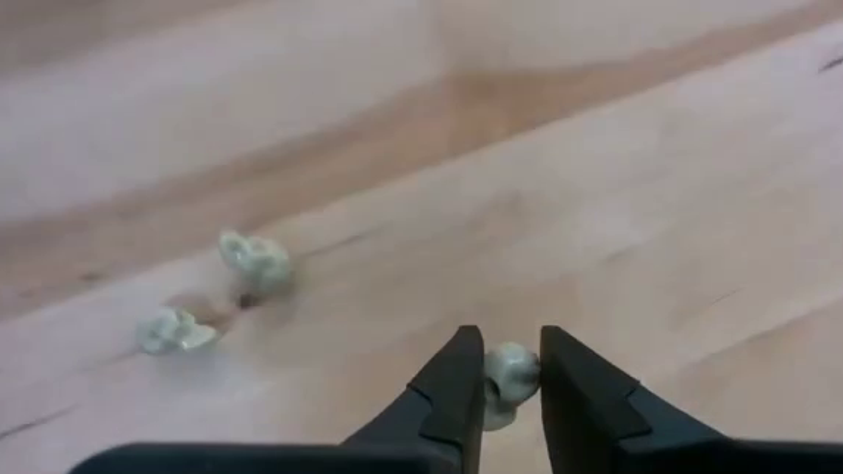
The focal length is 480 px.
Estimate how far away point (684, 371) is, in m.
0.152
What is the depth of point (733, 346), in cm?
15.3
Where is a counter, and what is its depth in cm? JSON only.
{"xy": [701, 206], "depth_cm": 14.6}
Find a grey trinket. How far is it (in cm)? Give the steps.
Position in the image: (508, 373)
Edge pixels: (510, 423), (512, 342)
Span in pixels = √((512 − 510)² + (423 − 342)²) = 81 px
Actual span ≈ 1.7 cm
Distance from the camera = focal length × actual span / span in pixels = 480 × 1.7 / 81 = 10.1 cm
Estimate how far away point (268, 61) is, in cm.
12.4
